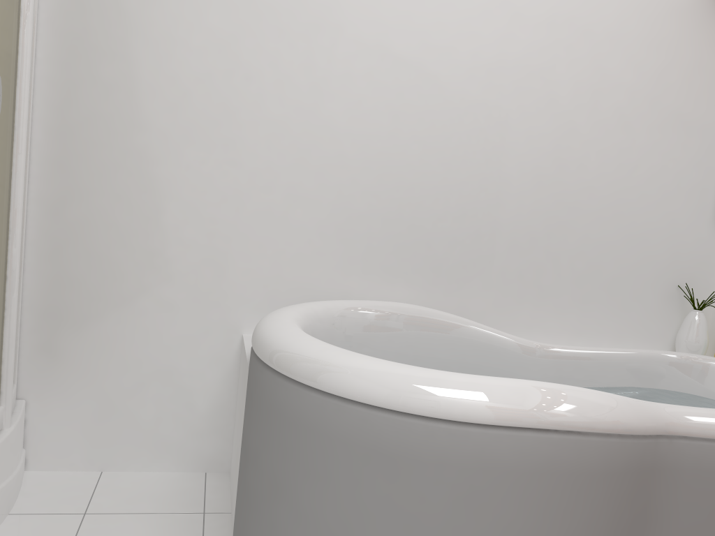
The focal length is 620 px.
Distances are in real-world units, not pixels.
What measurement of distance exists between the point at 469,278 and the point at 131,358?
1.19 metres

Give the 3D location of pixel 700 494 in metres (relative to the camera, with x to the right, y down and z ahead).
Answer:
(0.82, 0.54, 1.47)

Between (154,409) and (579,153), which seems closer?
(154,409)

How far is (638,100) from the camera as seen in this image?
7.52 feet

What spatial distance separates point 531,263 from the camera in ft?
7.48

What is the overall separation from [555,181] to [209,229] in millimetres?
1243

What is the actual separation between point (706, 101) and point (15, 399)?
2.64 meters

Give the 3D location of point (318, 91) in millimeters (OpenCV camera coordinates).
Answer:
(-127, -581, 2034)

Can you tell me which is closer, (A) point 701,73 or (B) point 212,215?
(B) point 212,215

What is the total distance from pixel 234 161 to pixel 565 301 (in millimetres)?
1316

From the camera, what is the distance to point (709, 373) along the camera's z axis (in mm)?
2162

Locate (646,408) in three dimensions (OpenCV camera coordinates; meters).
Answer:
(0.65, 0.32, 1.39)

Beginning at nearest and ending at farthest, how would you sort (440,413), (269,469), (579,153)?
(440,413)
(269,469)
(579,153)

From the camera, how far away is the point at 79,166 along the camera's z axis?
6.25 ft

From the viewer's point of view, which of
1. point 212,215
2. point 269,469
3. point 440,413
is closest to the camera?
point 440,413

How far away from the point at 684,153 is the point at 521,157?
68cm

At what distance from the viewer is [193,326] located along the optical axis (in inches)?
80.4

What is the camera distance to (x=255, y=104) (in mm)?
1995

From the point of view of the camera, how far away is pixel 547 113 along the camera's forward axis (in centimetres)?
222

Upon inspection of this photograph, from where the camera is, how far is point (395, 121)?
6.90 ft

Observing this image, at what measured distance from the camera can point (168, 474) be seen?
2066 millimetres

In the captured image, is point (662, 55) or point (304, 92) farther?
point (662, 55)

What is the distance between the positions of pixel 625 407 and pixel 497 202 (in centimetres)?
105
